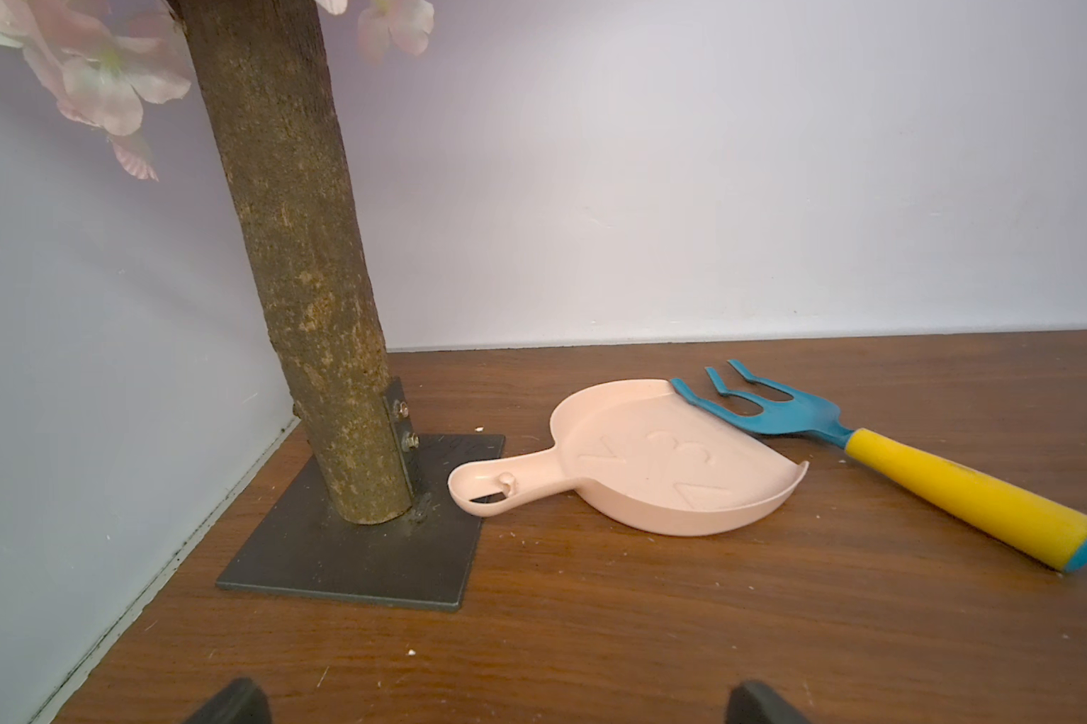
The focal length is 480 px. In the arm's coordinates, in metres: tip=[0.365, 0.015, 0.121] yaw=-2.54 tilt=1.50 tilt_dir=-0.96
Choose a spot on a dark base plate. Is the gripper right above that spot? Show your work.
Dark base plate: pixel (354, 553)
Going straight down, the gripper lands: below the image
Error right in the image ~ -0.090 m
Error up in the image ~ 0.149 m
Image right, in the arm's axes = (cos(yaw), sin(yaw)) = (cos(-2.54), sin(-2.54)) = (-0.824, -0.566)
Image up, in the arm's axes = (-sin(yaw), cos(yaw)) = (0.566, -0.824)
Move = error right * image right + error up * image up = -0.090 * (-0.824, -0.566) + 0.149 * (0.566, -0.824) = (0.158, -0.072) m
Target = tip + move = (0.365, 0.015) + (0.158, -0.072) = (0.523, -0.057) m
Distance to move = sqrt(0.158**2 + (-0.072)**2) = 0.174 m
Lined up (within 0.02 m)? 0.174 >= 0.02, so no
